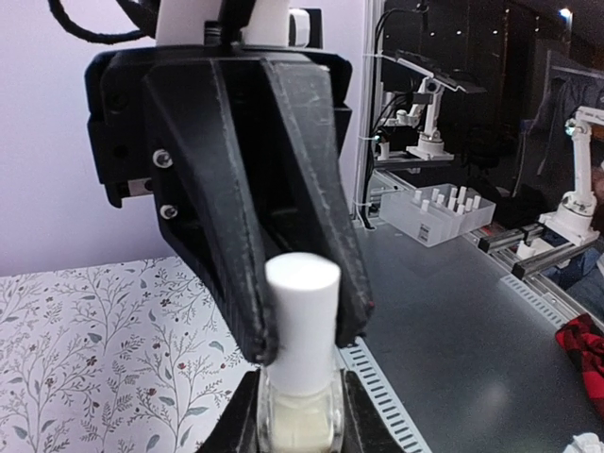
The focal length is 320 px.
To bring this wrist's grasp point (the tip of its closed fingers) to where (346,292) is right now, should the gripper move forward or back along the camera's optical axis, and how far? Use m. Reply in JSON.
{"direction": "back", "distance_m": 0.028}

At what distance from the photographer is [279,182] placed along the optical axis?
101mm

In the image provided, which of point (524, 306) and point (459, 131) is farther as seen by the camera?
point (459, 131)

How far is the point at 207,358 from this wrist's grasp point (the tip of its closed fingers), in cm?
35.6

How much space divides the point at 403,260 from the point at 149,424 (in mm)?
522

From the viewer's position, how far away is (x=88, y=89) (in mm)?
84

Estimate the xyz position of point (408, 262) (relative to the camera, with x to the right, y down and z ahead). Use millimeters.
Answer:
(215, 80, 607)

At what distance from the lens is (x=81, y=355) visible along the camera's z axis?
1.226 feet

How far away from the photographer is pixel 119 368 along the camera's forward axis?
36.5cm

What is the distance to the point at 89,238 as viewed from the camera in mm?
600

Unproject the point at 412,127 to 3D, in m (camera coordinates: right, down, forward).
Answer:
(0.449, -0.372, 1.180)

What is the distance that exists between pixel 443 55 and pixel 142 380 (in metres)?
3.70

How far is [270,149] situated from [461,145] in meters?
3.63

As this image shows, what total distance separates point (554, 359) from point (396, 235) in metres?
0.43

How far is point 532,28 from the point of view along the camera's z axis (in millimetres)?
2771

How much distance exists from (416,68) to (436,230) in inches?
13.21

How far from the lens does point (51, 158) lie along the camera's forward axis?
1.666 feet

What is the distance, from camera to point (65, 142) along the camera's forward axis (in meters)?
0.51

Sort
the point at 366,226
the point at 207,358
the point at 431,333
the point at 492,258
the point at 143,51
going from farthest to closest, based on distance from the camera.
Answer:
the point at 366,226 → the point at 492,258 → the point at 431,333 → the point at 207,358 → the point at 143,51

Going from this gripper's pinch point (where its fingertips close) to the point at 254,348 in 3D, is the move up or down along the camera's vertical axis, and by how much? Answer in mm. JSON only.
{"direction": "up", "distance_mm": 27}

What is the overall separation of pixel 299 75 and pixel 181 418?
0.38 meters

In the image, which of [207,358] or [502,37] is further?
[502,37]

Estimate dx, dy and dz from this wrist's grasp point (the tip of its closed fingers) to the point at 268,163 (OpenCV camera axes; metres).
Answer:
(-0.010, -0.070, 0.007)

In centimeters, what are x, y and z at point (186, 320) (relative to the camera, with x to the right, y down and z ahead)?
(-17.4, 15.1, 46.1)

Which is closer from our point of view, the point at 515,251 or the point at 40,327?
the point at 40,327

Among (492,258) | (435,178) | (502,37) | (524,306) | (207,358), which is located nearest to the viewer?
(207,358)

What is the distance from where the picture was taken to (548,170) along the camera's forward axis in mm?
1140
